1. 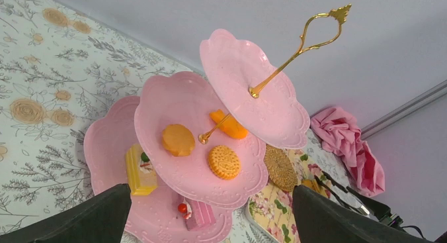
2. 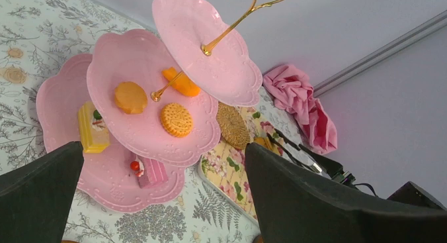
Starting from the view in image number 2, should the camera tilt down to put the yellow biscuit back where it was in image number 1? no
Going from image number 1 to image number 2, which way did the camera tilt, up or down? down
